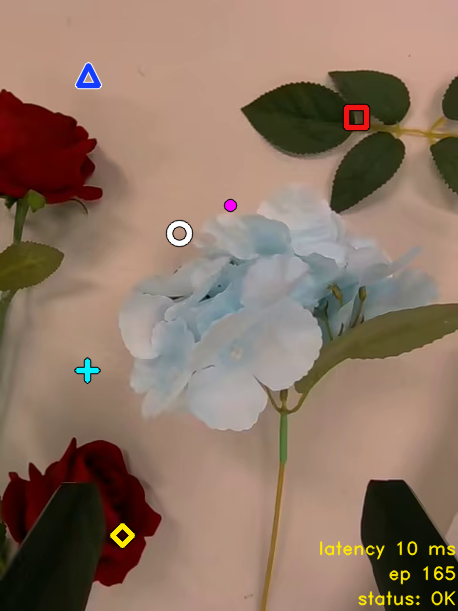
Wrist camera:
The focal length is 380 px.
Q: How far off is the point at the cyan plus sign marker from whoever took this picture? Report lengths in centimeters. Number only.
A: 27.6
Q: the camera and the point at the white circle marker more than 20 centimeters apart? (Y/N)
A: Y
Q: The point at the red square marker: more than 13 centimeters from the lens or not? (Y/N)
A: Y
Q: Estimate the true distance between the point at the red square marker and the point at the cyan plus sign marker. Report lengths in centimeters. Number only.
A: 25.3
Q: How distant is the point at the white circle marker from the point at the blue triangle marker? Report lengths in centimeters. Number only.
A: 15.3
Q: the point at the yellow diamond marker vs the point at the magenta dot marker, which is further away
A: point at the magenta dot marker
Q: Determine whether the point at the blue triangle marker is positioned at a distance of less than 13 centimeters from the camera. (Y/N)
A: N
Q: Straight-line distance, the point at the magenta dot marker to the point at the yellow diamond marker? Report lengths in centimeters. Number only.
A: 21.4
